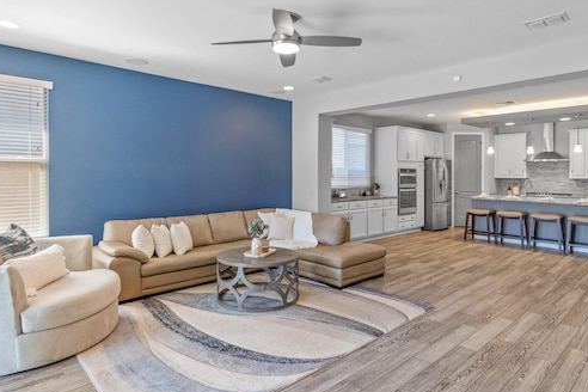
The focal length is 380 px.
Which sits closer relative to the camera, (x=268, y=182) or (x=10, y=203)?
(x=10, y=203)

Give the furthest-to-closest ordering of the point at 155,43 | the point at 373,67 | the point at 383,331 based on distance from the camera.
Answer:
the point at 373,67, the point at 155,43, the point at 383,331

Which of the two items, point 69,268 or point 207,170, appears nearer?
point 69,268

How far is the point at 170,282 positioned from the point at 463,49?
416cm

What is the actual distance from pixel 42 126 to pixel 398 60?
4.17 m

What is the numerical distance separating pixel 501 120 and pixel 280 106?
4.67 m

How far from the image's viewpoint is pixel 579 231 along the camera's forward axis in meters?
6.84

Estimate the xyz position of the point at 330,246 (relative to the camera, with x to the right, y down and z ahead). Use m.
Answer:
(0.49, 0.68, 5.06)

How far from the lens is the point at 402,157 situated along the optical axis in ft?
28.0

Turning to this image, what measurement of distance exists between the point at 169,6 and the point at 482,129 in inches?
330

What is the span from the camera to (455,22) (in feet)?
11.3

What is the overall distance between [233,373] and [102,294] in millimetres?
1327

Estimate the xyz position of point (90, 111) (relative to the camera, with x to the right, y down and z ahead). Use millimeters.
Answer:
(-2465, -1015, 4610)

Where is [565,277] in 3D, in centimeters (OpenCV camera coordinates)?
(363, 110, 501)

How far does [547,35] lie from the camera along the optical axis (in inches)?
147

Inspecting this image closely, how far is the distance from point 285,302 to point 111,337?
5.29 ft

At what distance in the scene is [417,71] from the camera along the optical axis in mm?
5018

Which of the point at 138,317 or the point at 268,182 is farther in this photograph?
the point at 268,182

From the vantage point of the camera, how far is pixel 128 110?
4936mm

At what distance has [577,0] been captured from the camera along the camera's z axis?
9.93 ft

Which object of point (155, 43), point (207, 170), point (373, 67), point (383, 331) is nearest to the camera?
point (383, 331)

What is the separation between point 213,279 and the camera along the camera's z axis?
470 centimetres

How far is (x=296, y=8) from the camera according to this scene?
317 cm
